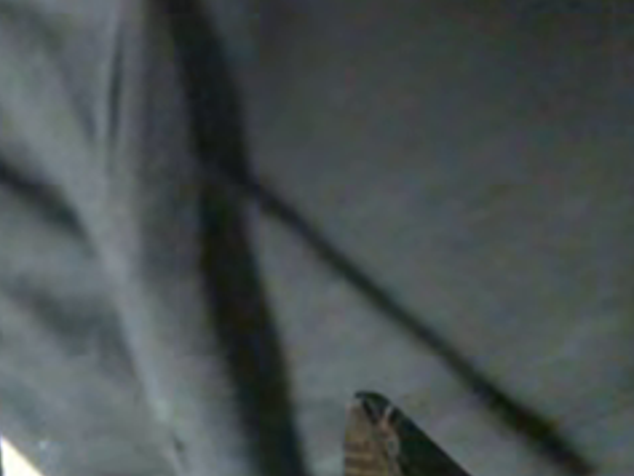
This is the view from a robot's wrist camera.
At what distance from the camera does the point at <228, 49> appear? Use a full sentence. From the lens, the point at <228, 49> is about 6.7 in away.
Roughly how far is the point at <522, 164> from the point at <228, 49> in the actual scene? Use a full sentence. The vector from the point at <522, 164> to the point at <228, 49> has a length of 2.8 in.
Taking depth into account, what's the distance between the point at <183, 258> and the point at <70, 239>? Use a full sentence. Going straight from the point at <183, 258> to the point at <70, 239> covers 0.9 in.
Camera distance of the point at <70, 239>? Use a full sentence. Along the camera's viewing axis, the point at <70, 239> is 6.8 in out.
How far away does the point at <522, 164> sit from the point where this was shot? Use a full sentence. Looking through the camera, the point at <522, 164> is about 7.8 in away.
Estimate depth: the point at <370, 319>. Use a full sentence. Measured from the camera, the point at <370, 319> is 7.8 in away.
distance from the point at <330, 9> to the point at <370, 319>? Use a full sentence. The real-world distance between the point at <330, 9> and the point at <370, 319> is approximately 2.7 in.
